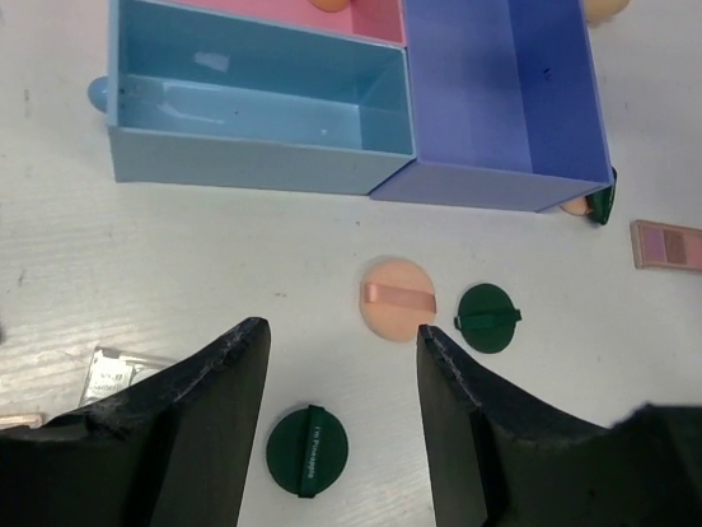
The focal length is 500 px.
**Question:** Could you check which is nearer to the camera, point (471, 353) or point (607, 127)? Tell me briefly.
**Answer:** point (471, 353)

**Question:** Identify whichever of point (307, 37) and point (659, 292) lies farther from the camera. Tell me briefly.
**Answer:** Looks like point (659, 292).

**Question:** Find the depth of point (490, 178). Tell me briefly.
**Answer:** 0.337 meters.

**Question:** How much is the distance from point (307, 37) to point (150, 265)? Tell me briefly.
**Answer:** Straight line: 0.162 meters.

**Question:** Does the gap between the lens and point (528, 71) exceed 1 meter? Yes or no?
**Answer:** No.

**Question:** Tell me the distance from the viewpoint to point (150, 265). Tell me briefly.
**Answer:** 0.297 meters.

